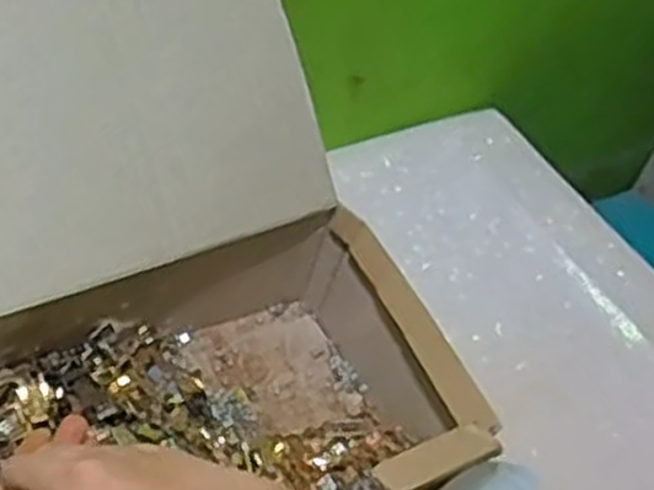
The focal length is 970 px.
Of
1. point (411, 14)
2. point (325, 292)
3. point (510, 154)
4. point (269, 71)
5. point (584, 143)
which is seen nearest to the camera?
point (269, 71)

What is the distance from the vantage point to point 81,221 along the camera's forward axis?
0.588 m

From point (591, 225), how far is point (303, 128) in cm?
29.5

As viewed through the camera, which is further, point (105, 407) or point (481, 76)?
point (481, 76)

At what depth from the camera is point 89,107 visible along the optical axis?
596 millimetres

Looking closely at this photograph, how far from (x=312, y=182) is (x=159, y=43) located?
136 millimetres

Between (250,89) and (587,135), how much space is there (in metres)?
0.538

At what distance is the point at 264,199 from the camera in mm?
647

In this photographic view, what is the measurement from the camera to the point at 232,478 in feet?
1.262

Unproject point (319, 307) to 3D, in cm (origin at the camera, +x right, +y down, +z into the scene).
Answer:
(-0.7, 4.7, 73.6)

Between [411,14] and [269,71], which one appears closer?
[269,71]

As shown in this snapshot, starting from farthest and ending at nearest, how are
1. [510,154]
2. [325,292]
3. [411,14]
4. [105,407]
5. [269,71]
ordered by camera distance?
[510,154] → [411,14] → [325,292] → [269,71] → [105,407]

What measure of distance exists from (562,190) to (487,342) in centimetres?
18.7

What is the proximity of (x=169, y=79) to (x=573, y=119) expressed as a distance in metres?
0.564

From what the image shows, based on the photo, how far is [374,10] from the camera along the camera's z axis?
0.779 meters

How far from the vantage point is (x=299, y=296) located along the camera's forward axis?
73.5 cm

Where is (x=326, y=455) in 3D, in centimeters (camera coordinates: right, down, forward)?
(-0.1, 13.5, 62.8)

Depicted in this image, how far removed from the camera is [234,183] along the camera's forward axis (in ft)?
2.098

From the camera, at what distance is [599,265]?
814 millimetres

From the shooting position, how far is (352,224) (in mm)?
667

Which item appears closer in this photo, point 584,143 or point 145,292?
point 145,292

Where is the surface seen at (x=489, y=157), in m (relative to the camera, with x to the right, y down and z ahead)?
(0.134, -0.073, 0.891)

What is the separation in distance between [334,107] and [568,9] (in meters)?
0.240
